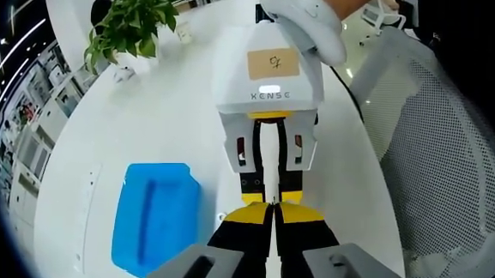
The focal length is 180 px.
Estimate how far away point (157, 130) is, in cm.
33.1
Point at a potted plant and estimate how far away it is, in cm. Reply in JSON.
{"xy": [134, 19], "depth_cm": 32.8}
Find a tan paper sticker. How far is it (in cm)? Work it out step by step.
Position in the image: (273, 62)
Endpoints: (248, 65), (299, 61)
Size in the image = √((299 − 248)² + (65 − 61)²) = 51 px
True size ≈ 2.5 cm
Distance from the camera = focal length × true size ÷ size in the image = 180 × 2.5 ÷ 51 = 8.8 cm
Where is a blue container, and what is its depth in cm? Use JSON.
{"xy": [157, 214], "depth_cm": 20.9}
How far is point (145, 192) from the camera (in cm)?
22.9
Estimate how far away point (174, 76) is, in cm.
46.9
